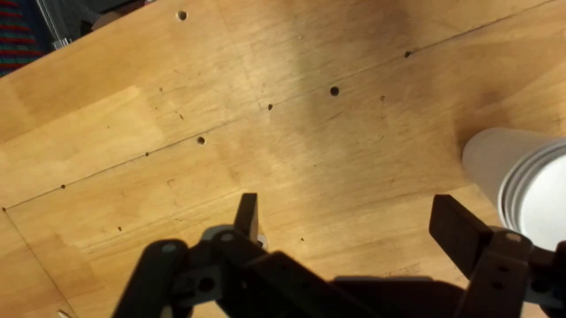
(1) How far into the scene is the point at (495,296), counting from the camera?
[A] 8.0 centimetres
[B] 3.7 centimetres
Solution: A
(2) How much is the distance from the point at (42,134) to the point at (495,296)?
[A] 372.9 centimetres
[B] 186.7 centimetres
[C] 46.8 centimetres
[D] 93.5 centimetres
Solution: C
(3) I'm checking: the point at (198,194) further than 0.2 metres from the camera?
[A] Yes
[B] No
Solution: A
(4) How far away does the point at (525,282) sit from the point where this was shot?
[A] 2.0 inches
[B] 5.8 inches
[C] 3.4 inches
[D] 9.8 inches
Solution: C
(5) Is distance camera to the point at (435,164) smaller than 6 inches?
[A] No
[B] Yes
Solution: A
